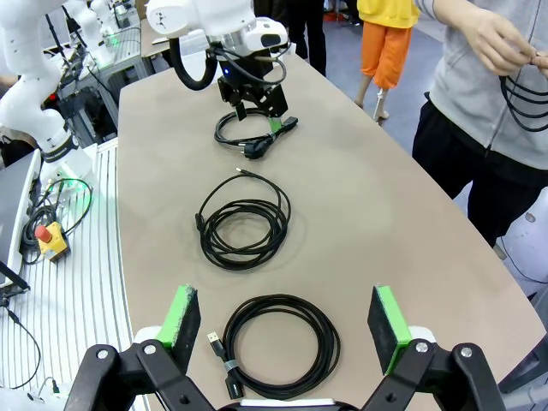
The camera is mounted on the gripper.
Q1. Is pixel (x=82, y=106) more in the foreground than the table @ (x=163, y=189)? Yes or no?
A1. no

